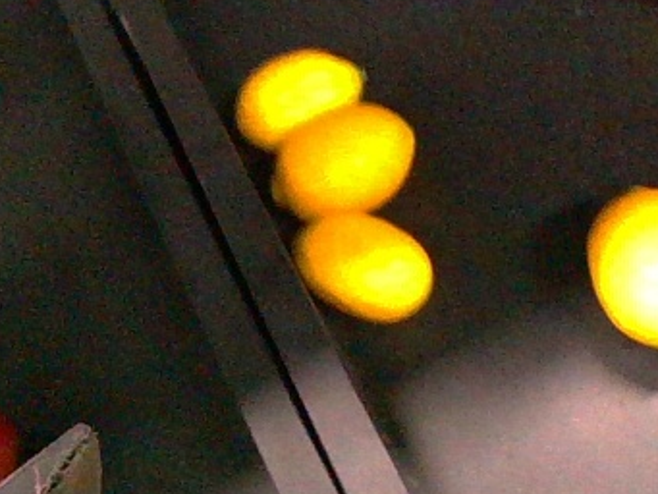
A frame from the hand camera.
**Question:** camera-to-point at (539, 161) minus camera-to-plump yellow lemon at (655, 265)?
a) 3.4 centimeters
b) 17.7 centimeters
c) 5.9 centimeters
d) 10.3 centimeters
**Answer:** d

**Question:** How far does the camera sit from the black divider rail at (296, 396)?
a) 72.3 centimeters
b) 39.1 centimeters
c) 134.0 centimeters
**Answer:** b

**Question:** Report the depth value at the point at (284, 118).
a) 105.1 centimeters
b) 48.2 centimeters
**Answer:** b

**Question:** Find the distance between the plump yellow lemon at (655, 265) and the black divider rail at (296, 396).
a) 9.3 centimeters
b) 19.4 centimeters
c) 40.4 centimeters
d) 84.1 centimeters
**Answer:** b

**Question:** What's the camera depth reading for the point at (332, 0)?
a) 127.7 centimeters
b) 58.2 centimeters
**Answer:** b

**Question:** depth of the point at (300, 26)
a) 119.6 centimeters
b) 82.9 centimeters
c) 57.4 centimeters
**Answer:** c

**Question:** the depth at the point at (305, 16)?
a) 57.8 centimeters
b) 32.3 centimeters
**Answer:** a

